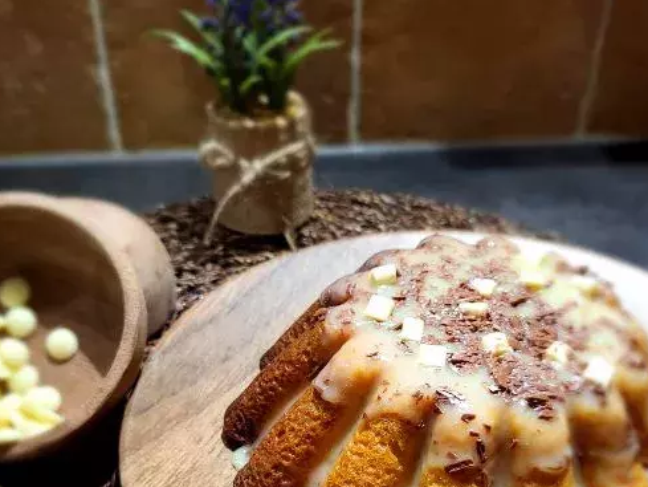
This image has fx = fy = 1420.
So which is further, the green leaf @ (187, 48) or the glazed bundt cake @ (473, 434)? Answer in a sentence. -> The green leaf is more distant.
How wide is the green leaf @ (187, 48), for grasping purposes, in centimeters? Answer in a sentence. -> I'd estimate 0.9cm.
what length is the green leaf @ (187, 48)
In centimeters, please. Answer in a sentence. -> It measures roughly 4.5cm.
